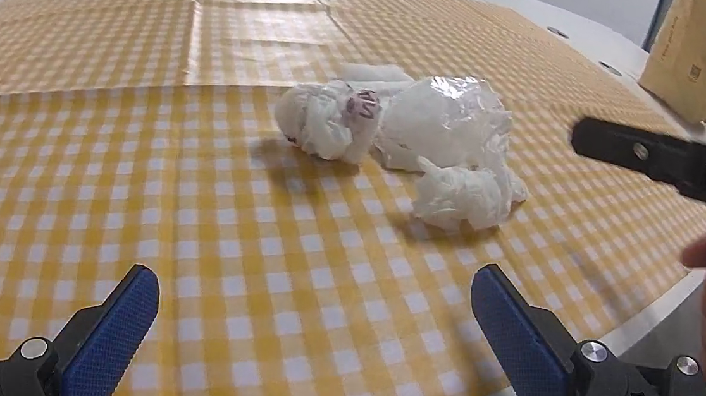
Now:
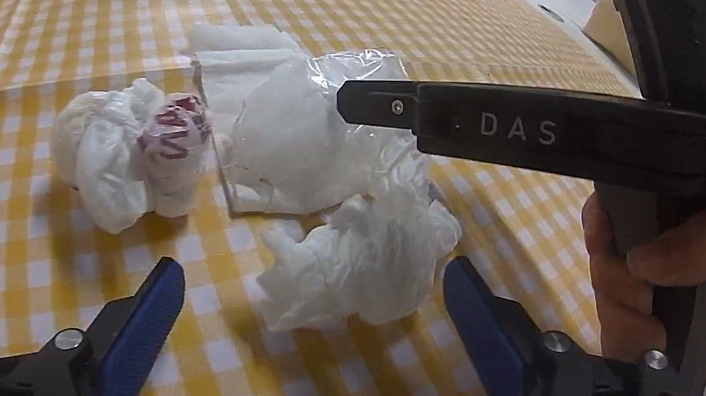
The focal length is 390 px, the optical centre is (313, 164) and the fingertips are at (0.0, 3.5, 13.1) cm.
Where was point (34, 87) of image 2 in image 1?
[234, 87]
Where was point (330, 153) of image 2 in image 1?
[448, 130]
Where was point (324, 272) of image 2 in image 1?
[450, 182]
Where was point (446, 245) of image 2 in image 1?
[518, 193]
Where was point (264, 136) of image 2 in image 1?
[404, 120]
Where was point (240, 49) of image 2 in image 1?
[376, 81]
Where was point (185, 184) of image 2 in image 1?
[364, 140]
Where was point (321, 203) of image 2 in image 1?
[442, 161]
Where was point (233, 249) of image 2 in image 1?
[387, 184]
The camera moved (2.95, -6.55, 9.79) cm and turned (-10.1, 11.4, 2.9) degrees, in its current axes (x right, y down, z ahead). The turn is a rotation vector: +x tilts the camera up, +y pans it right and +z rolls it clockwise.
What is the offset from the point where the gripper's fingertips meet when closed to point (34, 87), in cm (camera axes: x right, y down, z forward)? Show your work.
Match in image 1: (234, 87)
Lens distortion: too large to triangulate
Depth by eye ≈ 17.2 cm
Right of the camera ≈ -15.5 cm
Down from the camera ≈ -4.3 cm
From the fingertips = (right, down, depth) − fingertips = (-15.5, -4.3, 17.2) − (0.0, 3.5, 13.1) = (-15.5, -7.8, 4.1) cm
Would closing now pinch that exact spot? no
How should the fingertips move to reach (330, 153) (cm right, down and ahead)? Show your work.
Match in image 1: (448, 130)
Lens distortion: small
Corrected for the turn = (448, 130) rotated by (10.1, -11.4, -2.9) degrees = (365, 57)
Parallax in y = 57 − 153 = -96 px
Pixels from centre = 57 − 164 = -107 px
Depth = (focal length × move down − pixels from centre × move ahead) / parallax = (390 × (-6.55) − (-107) × 9.79) / (-96) = (-2554.5 − (-1047.53)) / (-96) = -1506.97 / (-96) = 15.7 cm
Right of the camera = (x − centre x) × depth / focal length = (330 − 313) × 15.7 / 390 = 0.7 cm
Down from the camera = (y − centre y) × depth / focal length = (153 − 164) × 15.7 / 390 = -0.4 cm
From the fingertips = (right, down, depth) − fingertips = (0.7, -0.4, 15.7) − (0.0, 3.5, 13.1) = (0.7, -3.9, 2.6) cm
Would closing now pinch that exact spot? no
